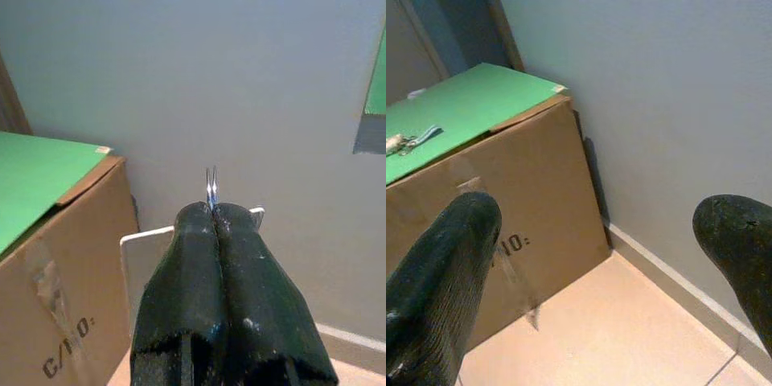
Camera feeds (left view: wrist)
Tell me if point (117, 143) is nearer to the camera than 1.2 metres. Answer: Yes
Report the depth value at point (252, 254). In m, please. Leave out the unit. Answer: 0.069
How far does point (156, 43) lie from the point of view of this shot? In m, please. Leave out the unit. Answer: 0.500
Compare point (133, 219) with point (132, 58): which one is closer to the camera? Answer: point (132, 58)
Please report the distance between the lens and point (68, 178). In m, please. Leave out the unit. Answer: 0.542
